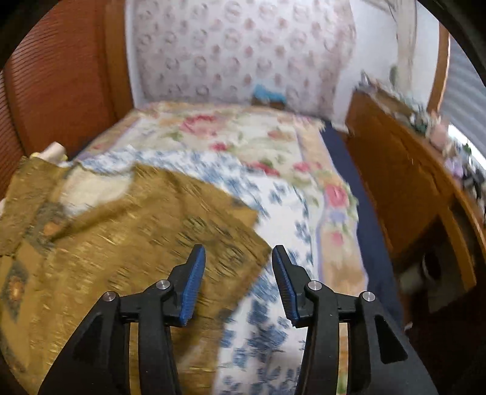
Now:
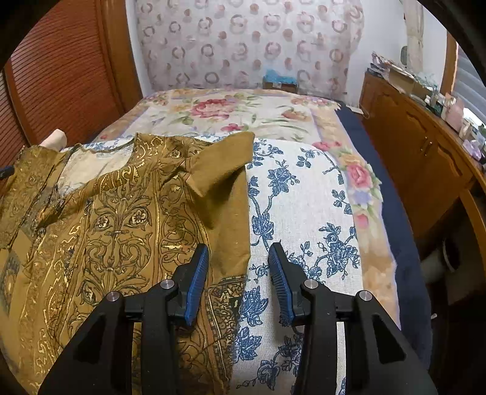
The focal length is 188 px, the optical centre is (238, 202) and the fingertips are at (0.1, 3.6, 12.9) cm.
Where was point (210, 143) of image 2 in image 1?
[201, 181]
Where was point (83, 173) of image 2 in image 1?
[86, 193]
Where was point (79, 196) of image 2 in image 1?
[87, 218]
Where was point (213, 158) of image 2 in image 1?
[204, 195]
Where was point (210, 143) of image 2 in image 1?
[201, 182]
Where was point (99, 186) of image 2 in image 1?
[105, 211]
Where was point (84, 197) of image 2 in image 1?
[91, 219]
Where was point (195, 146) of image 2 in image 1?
[188, 183]
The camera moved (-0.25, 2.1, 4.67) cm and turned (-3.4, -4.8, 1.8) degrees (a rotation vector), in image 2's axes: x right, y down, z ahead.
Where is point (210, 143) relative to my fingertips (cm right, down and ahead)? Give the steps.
In image 1: (201, 181)
Lens distortion: too large to triangulate
Estimated depth ≈ 19.1 cm
Right of the camera ≈ -3.0 cm
Down from the camera ≈ -6.3 cm
From the fingertips = (right, down, depth) - fingertips = (-3.0, -6.3, 19.1) - (0.1, 3.6, 12.9) = (-3.1, -9.9, 6.2) cm
If I closed now, would that point be between the fingertips? no
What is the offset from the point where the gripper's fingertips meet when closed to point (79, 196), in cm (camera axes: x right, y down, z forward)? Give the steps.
In image 1: (87, 218)
Lens distortion: too large to triangulate
Estimated depth ≈ 14.9 cm
Right of the camera ≈ -17.3 cm
Down from the camera ≈ -0.6 cm
From the fingertips = (right, down, depth) - fingertips = (-17.3, -0.6, 14.9) - (0.1, 3.6, 12.9) = (-17.4, -4.2, 2.0) cm
If I closed now, would that point be between the fingertips? no
